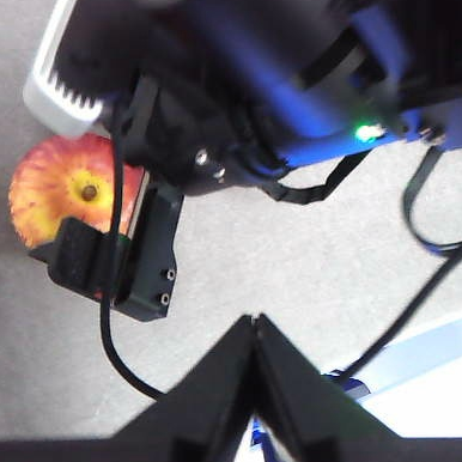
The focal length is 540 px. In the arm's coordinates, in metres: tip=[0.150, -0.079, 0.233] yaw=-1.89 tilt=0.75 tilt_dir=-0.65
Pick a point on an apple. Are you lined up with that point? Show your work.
Apple: at (59, 188)
Going straight down, the gripper lands at: (146, 395)
Offset right in the image ≈ -0.060 m
Offset up in the image ≈ 0.100 m
Image right, in the arm's axes = (cos(yaw), sin(yaw)) = (cos(-1.89), sin(-1.89)) = (-0.314, -0.949)
Image up, in the arm's axes = (-sin(yaw), cos(yaw)) = (0.949, -0.314)
Move = offset right * image right + offset up * image up = -0.060 * (-0.314, -0.949) + 0.100 * (0.949, -0.314) = (0.114, 0.026) m
Goal = tip + move = (0.150, -0.079) + (0.114, 0.026) = (0.264, -0.053) m
Distance to move = sqrt(0.114^2 + 0.026^2) = 0.117 m
Lined up (within 0.02 m)? 0.117 >= 0.02, so no
